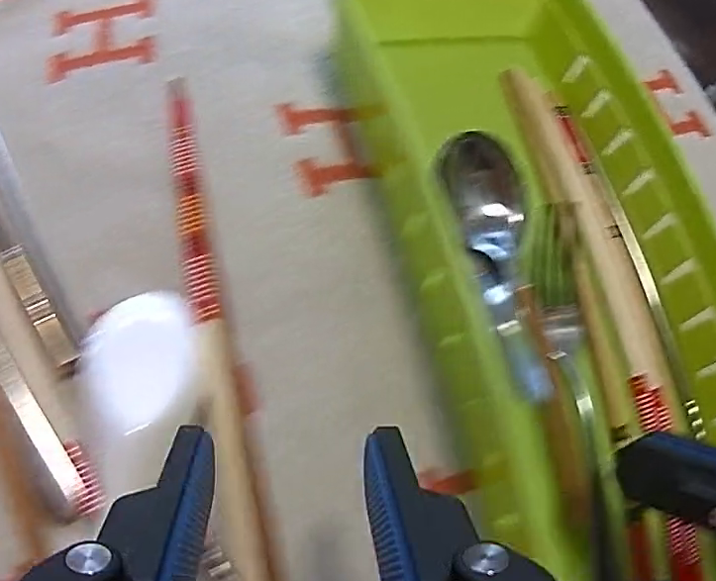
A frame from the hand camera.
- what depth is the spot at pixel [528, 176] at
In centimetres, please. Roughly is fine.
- ~24 cm.
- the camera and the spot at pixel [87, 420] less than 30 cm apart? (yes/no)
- Yes.
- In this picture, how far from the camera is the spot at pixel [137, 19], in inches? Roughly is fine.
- ~9 in.
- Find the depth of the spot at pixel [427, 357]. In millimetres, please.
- ~200 mm.
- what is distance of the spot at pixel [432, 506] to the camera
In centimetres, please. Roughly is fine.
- ~9 cm.
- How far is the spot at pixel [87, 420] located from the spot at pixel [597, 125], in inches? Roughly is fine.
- ~9 in.
